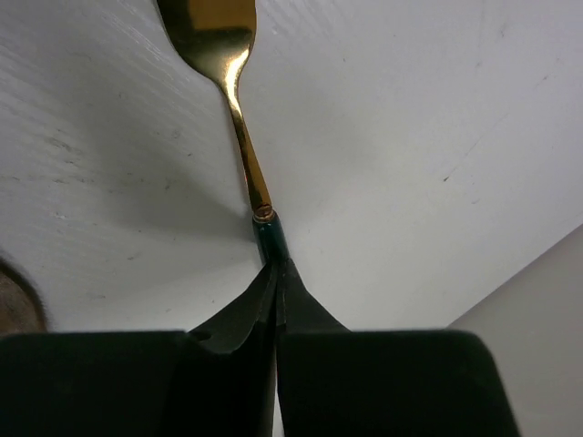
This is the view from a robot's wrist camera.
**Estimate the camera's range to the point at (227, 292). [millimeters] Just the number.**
168

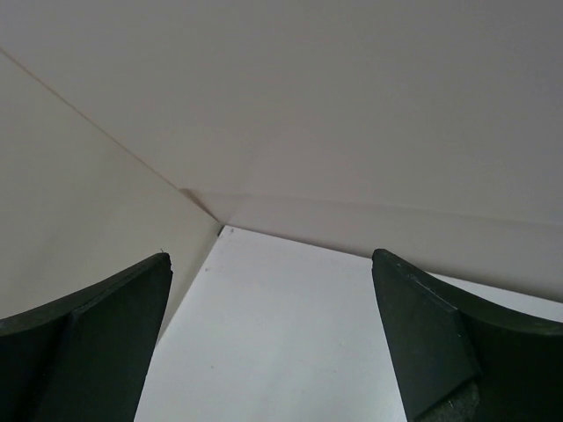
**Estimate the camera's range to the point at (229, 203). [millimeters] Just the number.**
662

